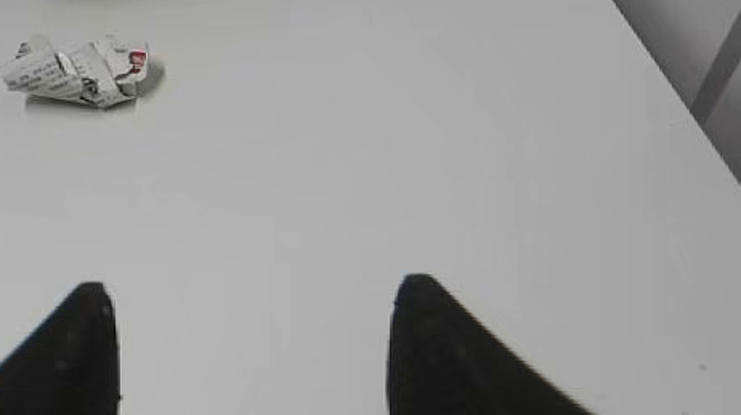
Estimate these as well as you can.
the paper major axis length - 3.0in
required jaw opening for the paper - 1.3in
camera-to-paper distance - 17.0in
